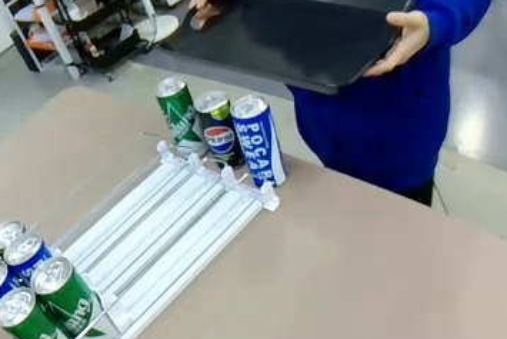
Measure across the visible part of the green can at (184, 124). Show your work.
Physical size: about 12.9 cm
Edges: (167, 79), (196, 153)
Apparent size = sqrt((196 - 167)^2 + (153 - 79)^2) = 79 px
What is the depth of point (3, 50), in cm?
430.1
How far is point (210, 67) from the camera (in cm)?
283.9
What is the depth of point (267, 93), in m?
2.478
